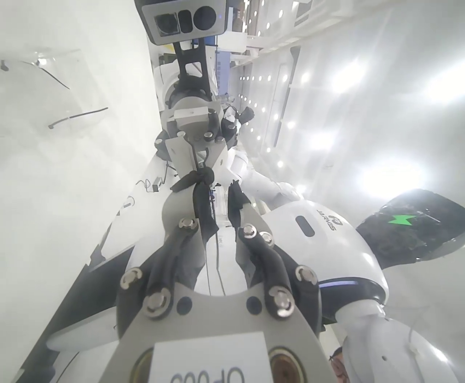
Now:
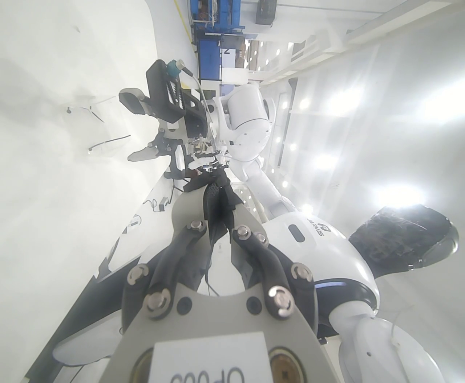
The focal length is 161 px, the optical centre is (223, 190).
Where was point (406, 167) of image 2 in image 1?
[401, 148]
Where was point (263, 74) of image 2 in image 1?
[263, 40]
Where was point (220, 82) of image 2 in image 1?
[215, 48]
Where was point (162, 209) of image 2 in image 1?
[156, 190]
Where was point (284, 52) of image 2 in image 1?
[288, 14]
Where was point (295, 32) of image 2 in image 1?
out of view
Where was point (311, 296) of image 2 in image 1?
on the gripper
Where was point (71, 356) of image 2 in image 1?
[67, 345]
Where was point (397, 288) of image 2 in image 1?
hidden
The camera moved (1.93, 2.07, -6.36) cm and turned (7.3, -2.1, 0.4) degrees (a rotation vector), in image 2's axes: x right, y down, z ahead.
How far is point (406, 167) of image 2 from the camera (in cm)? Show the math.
In image 1: (401, 148)
Lens distortion: small
With the camera's turn undone = (401, 148) rotated by (-7.3, 2.1, -0.4) degrees = (410, 167)
Disparity in x = 410 - 406 = 4 px, too small to triangulate
Depth by eye ≈ 335.5 cm
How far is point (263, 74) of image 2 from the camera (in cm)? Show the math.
In image 1: (263, 40)
Lens distortion: small
With the camera's turn undone = (263, 40) rotated by (-7.3, 2.1, -0.4) degrees = (264, 73)
Disparity in x = 264 - 263 = 1 px, too small to triangulate
Depth by eye ≈ 580.6 cm
